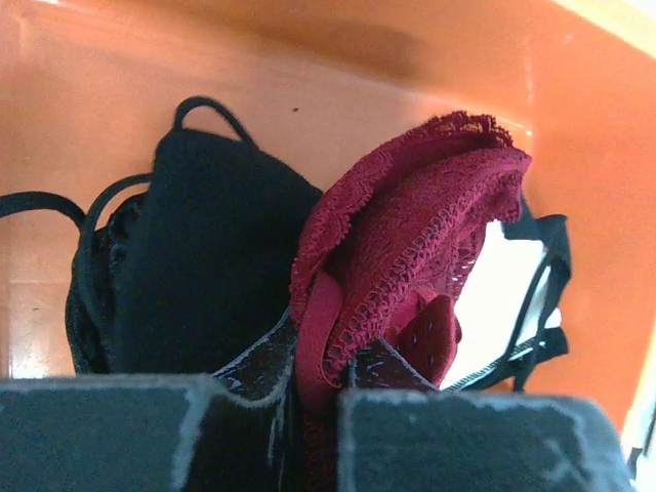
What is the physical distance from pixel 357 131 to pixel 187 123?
0.092 metres

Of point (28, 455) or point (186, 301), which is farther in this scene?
point (186, 301)

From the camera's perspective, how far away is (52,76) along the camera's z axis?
0.602 ft

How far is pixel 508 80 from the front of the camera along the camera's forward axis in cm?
24.1

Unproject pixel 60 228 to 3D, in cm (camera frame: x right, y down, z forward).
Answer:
(-11.4, -0.8, 19.4)

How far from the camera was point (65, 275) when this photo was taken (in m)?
0.198

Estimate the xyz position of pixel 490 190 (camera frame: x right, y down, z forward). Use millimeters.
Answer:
(43, -15, 115)

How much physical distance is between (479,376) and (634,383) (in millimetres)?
97

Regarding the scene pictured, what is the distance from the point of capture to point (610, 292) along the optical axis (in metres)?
0.273

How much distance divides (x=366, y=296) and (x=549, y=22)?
158mm

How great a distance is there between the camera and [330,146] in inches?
9.60

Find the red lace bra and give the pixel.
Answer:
(401, 237)

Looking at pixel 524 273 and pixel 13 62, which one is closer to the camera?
pixel 13 62

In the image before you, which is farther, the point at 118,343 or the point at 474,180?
the point at 118,343

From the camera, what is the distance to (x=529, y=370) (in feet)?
0.911

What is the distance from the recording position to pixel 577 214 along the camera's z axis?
0.290 m

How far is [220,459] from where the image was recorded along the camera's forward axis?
3.8 centimetres

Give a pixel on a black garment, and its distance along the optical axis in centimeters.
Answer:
[206, 267], 16.0 centimeters

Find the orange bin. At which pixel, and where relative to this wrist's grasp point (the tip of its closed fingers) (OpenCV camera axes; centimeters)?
(227,83), offset (-5.0, -9.6, 6.4)

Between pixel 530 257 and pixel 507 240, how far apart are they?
0.028 m
